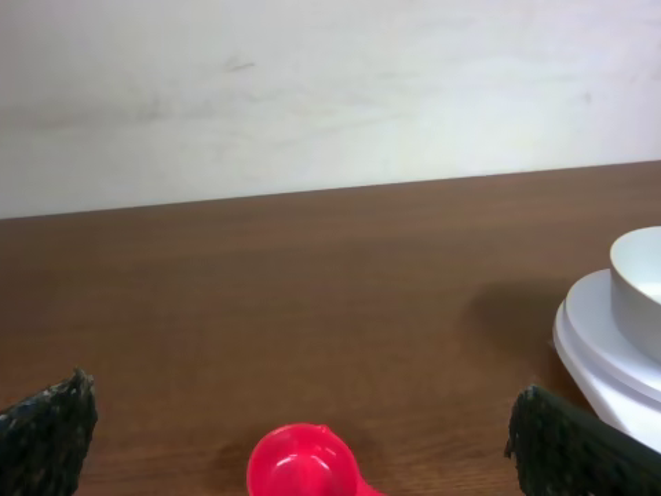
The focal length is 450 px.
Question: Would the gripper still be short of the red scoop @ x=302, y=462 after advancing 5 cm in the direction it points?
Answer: Yes

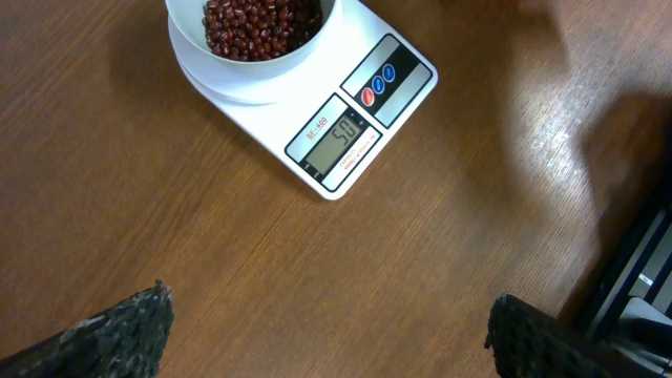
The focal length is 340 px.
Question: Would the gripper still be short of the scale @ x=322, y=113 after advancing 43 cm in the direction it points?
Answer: No

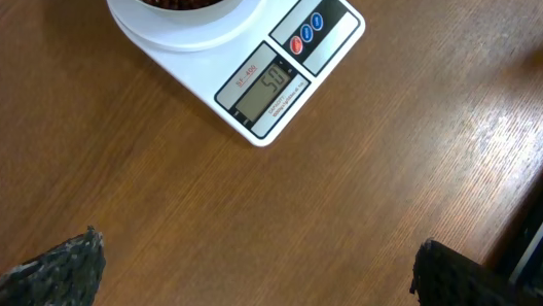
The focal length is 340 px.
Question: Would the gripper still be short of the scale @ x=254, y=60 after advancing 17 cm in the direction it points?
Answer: Yes

